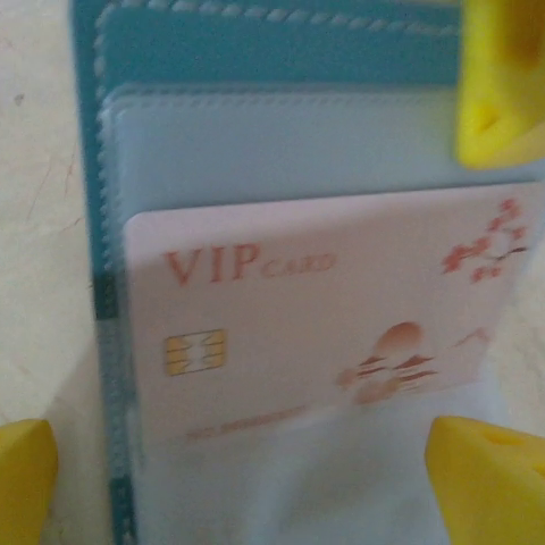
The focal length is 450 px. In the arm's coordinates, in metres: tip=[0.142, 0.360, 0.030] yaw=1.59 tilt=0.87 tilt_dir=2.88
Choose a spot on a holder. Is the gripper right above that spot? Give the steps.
Holder: pixel (274, 57)
Where the gripper would land: (226, 442)
Gap right in the picture: about -0.012 m, after correcting for the viewing angle (in raw pixels, the point is right of the landing spot)
Gap up in the picture: about 0.047 m
Picture right, in the arm's axes = (cos(yaw), sin(yaw)) = (cos(1.59), sin(1.59)) = (-0.019, 1.000)
Picture up, in the arm's axes = (-sin(yaw), cos(yaw)) = (-1.000, -0.019)
Move = gap right * picture right + gap up * picture up = -0.012 * (-0.019, 1.000) + 0.047 * (-1.000, -0.019) = (-0.047, -0.013) m
Target = tip + move = (0.142, 0.360) + (-0.047, -0.013) = (0.095, 0.347) m
Distance to move = sqrt((-0.047)^2 + (-0.013)^2) = 0.049 m
Lined up (within 0.02 m)? 0.049 >= 0.02, so no
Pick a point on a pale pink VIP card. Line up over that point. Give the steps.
Pale pink VIP card: pixel (330, 329)
Where the gripper would land: (226, 442)
Gap right in the picture: about 0.015 m
Gap up in the picture: about 0.022 m
Picture right, in the arm's axes = (cos(yaw), sin(yaw)) = (cos(1.59), sin(1.59)) = (-0.019, 1.000)
Picture up, in the arm's axes = (-sin(yaw), cos(yaw)) = (-1.000, -0.019)
Move = gap right * picture right + gap up * picture up = 0.015 * (-0.019, 1.000) + 0.022 * (-1.000, -0.019) = (-0.022, 0.015) m
Target = tip + move = (0.142, 0.360) + (-0.022, 0.015) = (0.120, 0.375) m
Distance to move = sqrt((-0.022)^2 + 0.015^2) = 0.027 m
Already lined up (within 0.02 m)? 0.027 >= 0.02, so no
